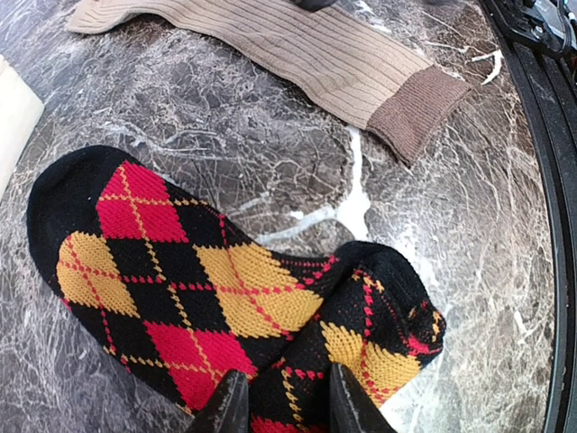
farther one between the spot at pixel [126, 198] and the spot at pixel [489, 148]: spot at pixel [489, 148]
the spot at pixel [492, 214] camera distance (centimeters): 12.4
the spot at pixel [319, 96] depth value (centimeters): 14.3
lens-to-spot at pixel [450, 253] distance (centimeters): 11.9
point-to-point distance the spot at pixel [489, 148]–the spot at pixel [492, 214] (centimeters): 3.9
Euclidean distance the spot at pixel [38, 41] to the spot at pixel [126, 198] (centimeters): 23.8
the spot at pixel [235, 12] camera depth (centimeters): 17.3
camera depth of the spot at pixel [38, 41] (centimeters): 19.3
